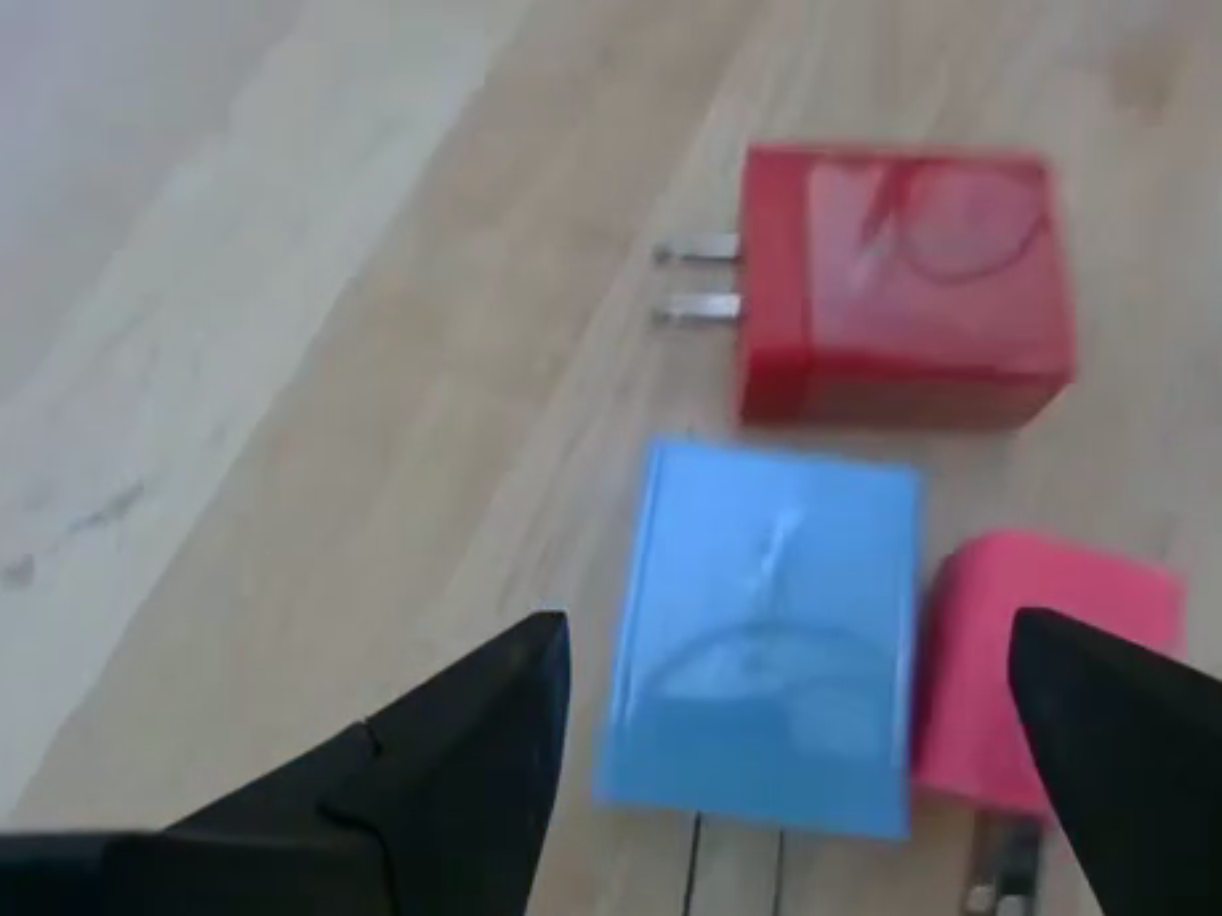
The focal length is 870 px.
Q1. Tell me the distance from the camera to the red block @ (901, 283).
A1. 15.5 cm

Q2. how wide the blue block @ (765, 643) is?
A2. 4.5 cm

Q3. What's the actual width across the red block @ (901, 283)?
A3. 6.0 cm

